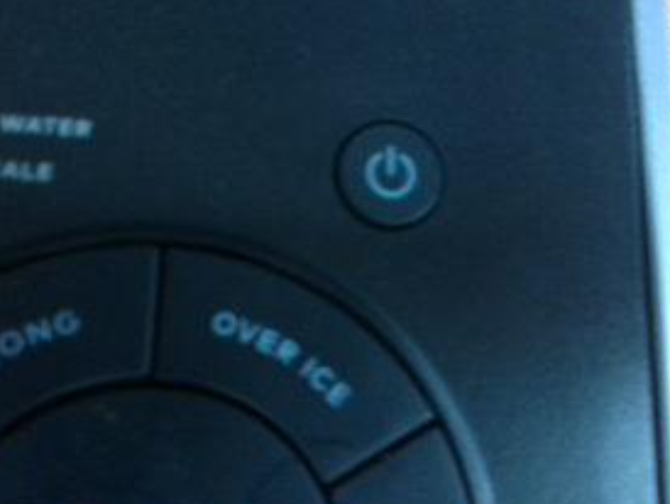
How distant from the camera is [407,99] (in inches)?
3.28

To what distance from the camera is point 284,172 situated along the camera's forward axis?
0.257 ft

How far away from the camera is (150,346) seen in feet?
0.235

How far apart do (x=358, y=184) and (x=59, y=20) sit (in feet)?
0.115

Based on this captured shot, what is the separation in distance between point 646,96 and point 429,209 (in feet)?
0.102

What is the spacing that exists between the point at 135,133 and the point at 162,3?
0.015 m

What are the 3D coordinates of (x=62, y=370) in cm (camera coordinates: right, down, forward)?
(-2.5, 1.1, 7.0)

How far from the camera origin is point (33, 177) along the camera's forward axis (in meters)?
0.074

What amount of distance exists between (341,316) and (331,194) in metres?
0.013

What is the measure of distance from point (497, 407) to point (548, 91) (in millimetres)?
37

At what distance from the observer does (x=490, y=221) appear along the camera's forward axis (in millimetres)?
82

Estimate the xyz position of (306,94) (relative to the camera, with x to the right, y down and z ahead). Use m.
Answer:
(-0.003, -0.017, 0.081)

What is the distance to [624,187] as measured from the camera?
0.283ft

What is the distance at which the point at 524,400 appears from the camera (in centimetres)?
7.9

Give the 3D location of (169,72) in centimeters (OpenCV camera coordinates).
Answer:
(-1.7, -1.9, 7.8)

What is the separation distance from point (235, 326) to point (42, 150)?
0.084 ft

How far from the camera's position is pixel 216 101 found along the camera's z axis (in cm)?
7.9

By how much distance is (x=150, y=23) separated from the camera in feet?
0.260

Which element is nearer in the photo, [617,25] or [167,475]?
[167,475]
